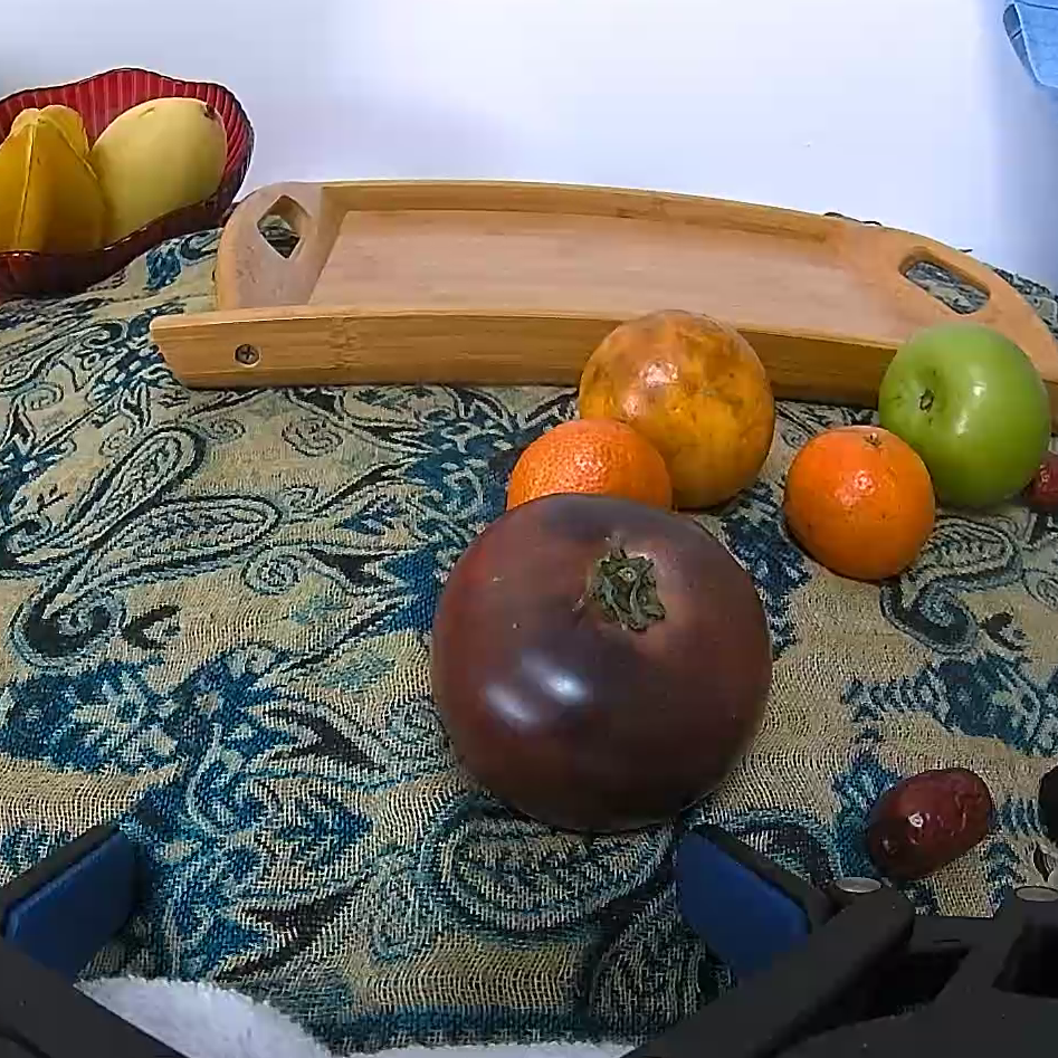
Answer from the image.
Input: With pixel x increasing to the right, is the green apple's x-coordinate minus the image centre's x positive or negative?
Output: Positive.
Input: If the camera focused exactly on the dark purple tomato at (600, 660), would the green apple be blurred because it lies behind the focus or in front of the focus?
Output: Behind the focus.
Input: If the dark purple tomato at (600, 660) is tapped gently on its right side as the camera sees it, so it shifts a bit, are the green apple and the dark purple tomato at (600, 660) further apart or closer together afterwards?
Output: Further apart.
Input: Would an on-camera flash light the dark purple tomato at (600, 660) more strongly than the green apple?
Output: Yes.
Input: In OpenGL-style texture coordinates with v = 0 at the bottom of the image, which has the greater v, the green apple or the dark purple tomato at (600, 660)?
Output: The green apple.
